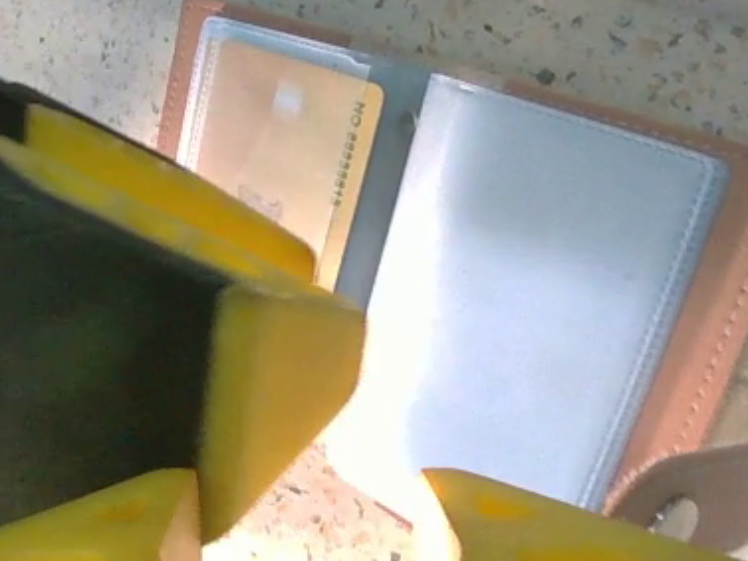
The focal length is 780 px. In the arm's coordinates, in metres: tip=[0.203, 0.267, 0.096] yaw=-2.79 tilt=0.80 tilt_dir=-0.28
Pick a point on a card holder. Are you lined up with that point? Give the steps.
Card holder: pixel (697, 445)
Spot straight below the gripper: (558, 386)
Gap right in the picture ≈ 0.025 m
Gap up in the picture ≈ -0.008 m
Picture right, in the arm's axes = (cos(yaw), sin(yaw)) = (cos(-2.79), sin(-2.79)) = (-0.939, -0.344)
Picture up, in the arm's axes = (-sin(yaw), cos(yaw)) = (0.344, -0.939)
Move = gap right * picture right + gap up * picture up = 0.025 * (-0.939, -0.344) + (-0.008) * (0.344, -0.939) = (-0.026, -0.001) m
Target = tip + move = (0.203, 0.267) + (-0.026, -0.001) = (0.177, 0.266) m
Length of the move = sqrt((-0.026)^2 + (-0.001)^2) = 0.026 m
Lined up (within 0.02 m)? 0.026 >= 0.02, so no
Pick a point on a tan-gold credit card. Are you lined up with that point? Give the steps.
Tan-gold credit card: pixel (278, 131)
Spot straight below the gripper: (558, 386)
Gap right in the picture ≈ -0.069 m
Gap up in the picture ≈ 0.054 m
Picture right, in the arm's axes = (cos(yaw), sin(yaw)) = (cos(-2.79), sin(-2.79)) = (-0.939, -0.344)
Picture up, in the arm's axes = (-sin(yaw), cos(yaw)) = (0.344, -0.939)
Move = gap right * picture right + gap up * picture up = -0.069 * (-0.939, -0.344) + 0.054 * (0.344, -0.939) = (0.083, -0.027) m
Target = tip + move = (0.203, 0.267) + (0.083, -0.027) = (0.286, 0.240) m
Length of the move = sqrt(0.083^2 + (-0.027)^2) = 0.087 m
Lined up (within 0.02 m)? 0.087 >= 0.02, so no
